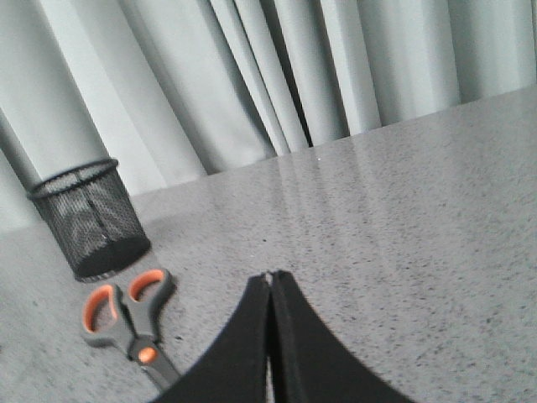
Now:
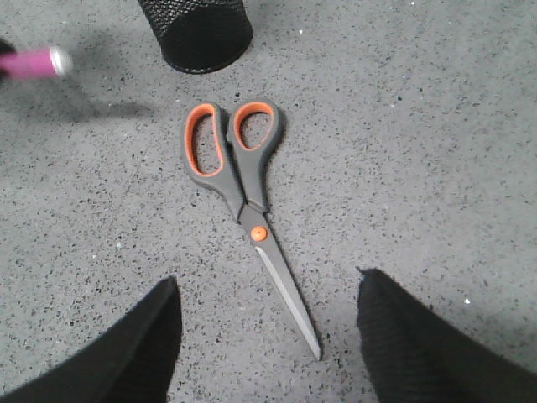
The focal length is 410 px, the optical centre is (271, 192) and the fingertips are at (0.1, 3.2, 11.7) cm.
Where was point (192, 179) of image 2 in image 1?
[87, 342]
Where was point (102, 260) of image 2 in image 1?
out of view
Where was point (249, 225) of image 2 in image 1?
[138, 351]
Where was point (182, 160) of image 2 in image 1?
[80, 335]
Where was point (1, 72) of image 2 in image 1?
out of view
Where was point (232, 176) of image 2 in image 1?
[124, 323]
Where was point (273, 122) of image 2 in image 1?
[163, 278]
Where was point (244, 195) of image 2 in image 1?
[135, 333]
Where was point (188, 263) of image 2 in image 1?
out of view
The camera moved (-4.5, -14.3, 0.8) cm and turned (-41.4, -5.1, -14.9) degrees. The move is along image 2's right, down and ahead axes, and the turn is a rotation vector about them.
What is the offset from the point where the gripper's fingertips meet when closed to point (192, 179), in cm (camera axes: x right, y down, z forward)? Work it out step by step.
In image 1: (87, 342)
Lens distortion: small
With the camera's turn undone = (87, 342) rotated by (41.4, 5.1, 14.9) degrees = (131, -15)
Disparity in y = -15 - 179 = -194 px
Pixels from centre = -15 - 192 = -207 px
Depth = (focal length * move down - pixels from centre * move ahead) / disparity = (410 * (-14.3) - (-207) * 0.8) / (-194) = (-5863 - (-165.6)) / (-194) = -5697.4 / (-194) = 29.4 cm
Right of the camera = (x - centre x) * depth / focal length = (192 - 271) * 29.4 / 410 = -5.7 cm
Down from the camera = (y - centre y) * depth / focal length = (179 - 192) * 29.4 / 410 = -0.9 cm
From the fingertips = (right, down, depth) - fingertips = (-5.7, -0.9, 29.4) - (0.1, 3.2, 11.7) = (-5.8, -4.1, 17.7) cm
Would the fingertips close on that exact spot? no
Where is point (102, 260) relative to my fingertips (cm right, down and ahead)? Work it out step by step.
In image 1: out of view, so can't triangulate
Estimated depth: about 27.9 cm
Right of the camera = (x - centre x) * depth / focal length = (102 - 271) * 27.9 / 410 = -11.5 cm
Down from the camera = (y - centre y) * depth / focal length = (260 - 192) * 27.9 / 410 = 4.6 cm
From the fingertips = (right, down, depth) - fingertips = (-11.5, 4.6, 27.9) - (0.1, 3.2, 11.7) = (-11.6, 1.4, 16.2) cm
Would the fingertips close on that exact spot? no
